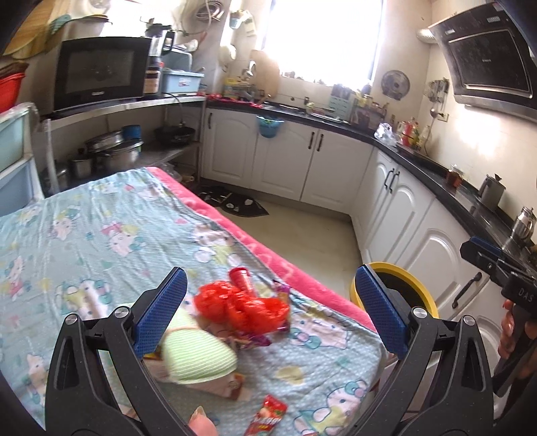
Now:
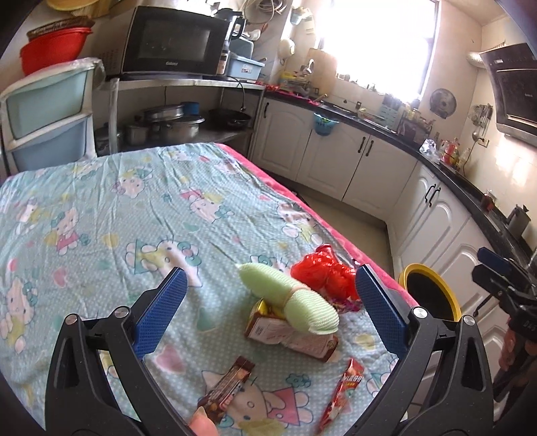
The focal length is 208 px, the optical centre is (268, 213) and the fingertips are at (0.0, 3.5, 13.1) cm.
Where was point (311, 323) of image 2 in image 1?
[172, 372]
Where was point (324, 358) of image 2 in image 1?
[232, 397]
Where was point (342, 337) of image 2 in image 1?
[257, 373]
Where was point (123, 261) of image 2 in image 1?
[53, 304]
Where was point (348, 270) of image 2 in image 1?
[247, 301]
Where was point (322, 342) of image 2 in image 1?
[220, 384]
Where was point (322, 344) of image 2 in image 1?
[220, 385]
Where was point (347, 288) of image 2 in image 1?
[247, 323]
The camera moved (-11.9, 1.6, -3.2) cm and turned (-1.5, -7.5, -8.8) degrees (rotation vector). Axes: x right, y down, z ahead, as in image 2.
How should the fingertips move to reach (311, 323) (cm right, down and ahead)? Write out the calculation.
Match in image 1: (172, 372)
Lens distortion: too large to triangulate
Depth ≈ 16.4 cm
Right of the camera ≈ 3.9 cm
Down from the camera ≈ 9.9 cm
From the fingertips = (right, down, depth) − fingertips = (3.9, 9.9, 16.4) − (0.0, 3.5, 13.1) = (3.9, 6.4, 3.3) cm
Between the fingers? no
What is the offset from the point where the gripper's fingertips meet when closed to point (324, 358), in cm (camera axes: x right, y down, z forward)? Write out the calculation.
Match in image 1: (232, 397)
Lens distortion: too large to triangulate
Depth ≈ 20.2 cm
Right of the camera ≈ 6.9 cm
Down from the camera ≈ 17.8 cm
From the fingertips = (right, down, depth) − fingertips = (6.9, 17.8, 20.2) − (0.0, 3.5, 13.1) = (6.9, 14.3, 7.1) cm
Between the fingers? no
